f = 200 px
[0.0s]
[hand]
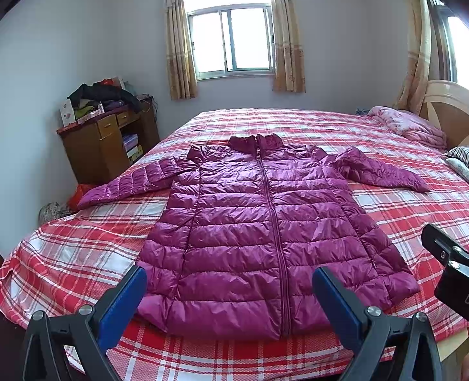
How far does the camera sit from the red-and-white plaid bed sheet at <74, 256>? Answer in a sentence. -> Measured from the camera, the red-and-white plaid bed sheet at <74, 256> is 1.0 ft away.
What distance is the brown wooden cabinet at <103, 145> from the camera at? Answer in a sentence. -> The brown wooden cabinet at <103, 145> lies at roughly 5.1 ft from the camera.
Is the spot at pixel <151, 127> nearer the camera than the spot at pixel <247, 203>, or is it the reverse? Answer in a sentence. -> When the spot at pixel <151, 127> and the spot at pixel <247, 203> are compared by distance to the camera, the closer is the spot at pixel <247, 203>.
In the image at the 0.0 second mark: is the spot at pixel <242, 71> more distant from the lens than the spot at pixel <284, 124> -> yes
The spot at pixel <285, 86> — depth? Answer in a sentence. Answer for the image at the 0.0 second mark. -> The z-distance from the camera to the spot at pixel <285, 86> is 6.8 ft.
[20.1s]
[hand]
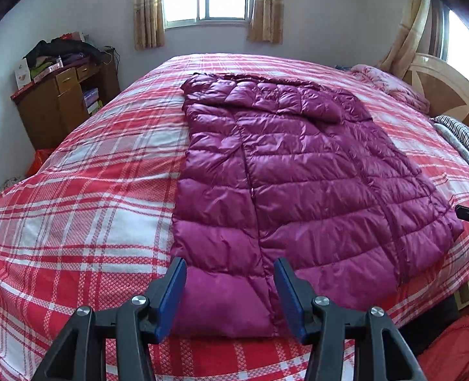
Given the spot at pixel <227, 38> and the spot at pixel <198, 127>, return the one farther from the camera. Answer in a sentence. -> When the spot at pixel <227, 38> and the spot at pixel <198, 127> are compared by camera distance, the farther is the spot at pixel <227, 38>.
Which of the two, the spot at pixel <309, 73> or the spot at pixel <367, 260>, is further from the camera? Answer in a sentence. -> Of the pair the spot at pixel <309, 73> and the spot at pixel <367, 260>, the one farther out is the spot at pixel <309, 73>.
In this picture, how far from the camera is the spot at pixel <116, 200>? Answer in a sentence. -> The spot at pixel <116, 200> has a depth from the camera of 0.6 ft.
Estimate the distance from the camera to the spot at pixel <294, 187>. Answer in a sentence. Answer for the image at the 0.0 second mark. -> The camera sees the spot at pixel <294, 187> at a depth of 1.3 ft.
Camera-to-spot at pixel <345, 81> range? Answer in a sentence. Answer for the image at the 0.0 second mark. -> The z-distance from the camera to the spot at pixel <345, 81> is 6.3 ft.
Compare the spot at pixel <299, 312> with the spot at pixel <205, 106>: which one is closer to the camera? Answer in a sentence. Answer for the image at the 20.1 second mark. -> Out of the spot at pixel <299, 312> and the spot at pixel <205, 106>, closest to the camera is the spot at pixel <299, 312>.
